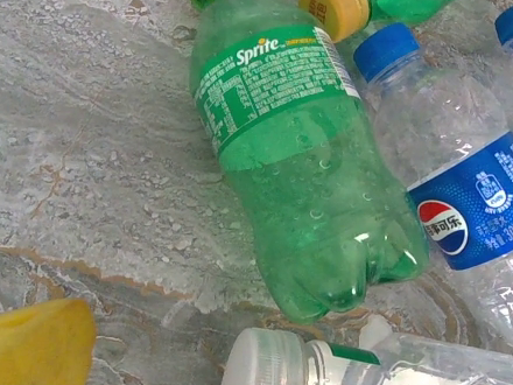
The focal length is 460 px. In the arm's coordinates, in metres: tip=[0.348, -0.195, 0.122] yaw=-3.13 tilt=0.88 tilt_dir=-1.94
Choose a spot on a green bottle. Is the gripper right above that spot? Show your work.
Green bottle: at (337, 231)
Spot straight below the gripper: (213, 321)
Gap right in the image ≈ 0.024 m
Gap up in the image ≈ 0.028 m
Image right, in the arm's axes = (cos(yaw), sin(yaw)) = (cos(-3.13), sin(-3.13)) = (-1.000, -0.012)
Image up, in the arm's axes = (-sin(yaw), cos(yaw)) = (0.012, -1.000)
Move = gap right · image right + gap up · image up = 0.024 · (-1.000, -0.012) + 0.028 · (0.012, -1.000) = (-0.024, -0.028) m
Target = tip + move = (0.348, -0.195) + (-0.024, -0.028) = (0.324, -0.223) m
Distance to move = √((-0.024)² + (-0.028)²) = 0.037 m
Lined up (within 0.02 m)? 0.037 ≥ 0.02, so no
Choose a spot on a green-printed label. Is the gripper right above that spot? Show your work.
Green-printed label: at (288, 65)
Spot straight below the gripper: (213, 321)
Gap right in the image ≈ 0.007 m
Gap up in the image ≈ 0.084 m
Image right, in the arm's axes = (cos(yaw), sin(yaw)) = (cos(-3.13), sin(-3.13)) = (-1.000, -0.012)
Image up, in the arm's axes = (-sin(yaw), cos(yaw)) = (0.012, -1.000)
Move = gap right · image right + gap up · image up = 0.007 · (-1.000, -0.012) + 0.084 · (0.012, -1.000) = (-0.006, -0.084) m
Target = tip + move = (0.348, -0.195) + (-0.006, -0.084) = (0.342, -0.279) m
Distance to move = √((-0.006)² + (-0.084)²) = 0.084 m
Lined up (within 0.02 m)? 0.084 ≥ 0.02, so no
